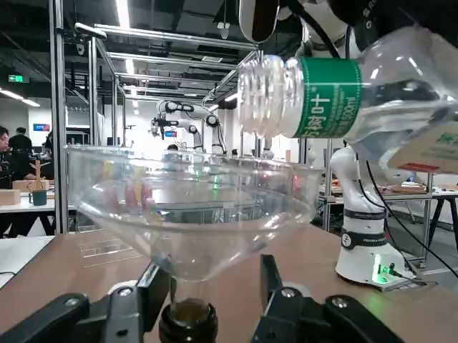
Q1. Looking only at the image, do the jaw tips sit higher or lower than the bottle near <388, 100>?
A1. lower

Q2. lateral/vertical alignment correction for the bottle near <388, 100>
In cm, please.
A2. right by 9.8 centimetres, up by 9.2 centimetres

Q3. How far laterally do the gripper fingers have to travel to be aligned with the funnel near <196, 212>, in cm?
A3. left by 0.3 centimetres

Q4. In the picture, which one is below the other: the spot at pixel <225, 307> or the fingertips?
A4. the spot at pixel <225, 307>

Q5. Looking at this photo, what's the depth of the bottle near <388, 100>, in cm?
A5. 15.5 centimetres

